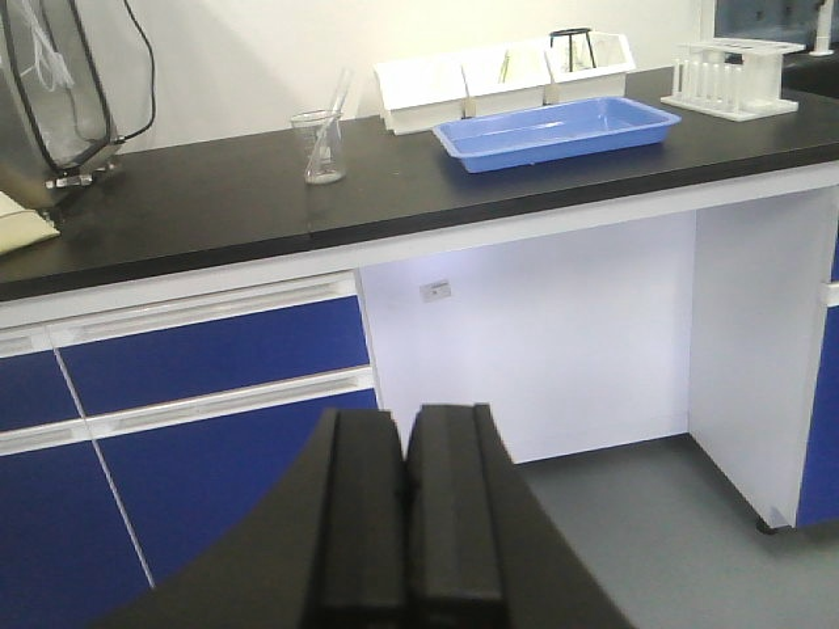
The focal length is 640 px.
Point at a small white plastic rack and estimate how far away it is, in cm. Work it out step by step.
Pixel: (724, 77)
Opposite edges: (672, 74), (781, 83)
Apparent span = sqrt((781 - 672)^2 + (83 - 74)^2) = 109 px
True span: about 18.7 cm
Depth = focal length * true span / apparent span = 640 * 18.7 / 109 = 109.8 cm
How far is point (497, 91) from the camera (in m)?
1.186
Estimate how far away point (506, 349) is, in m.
1.314
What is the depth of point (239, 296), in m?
0.823
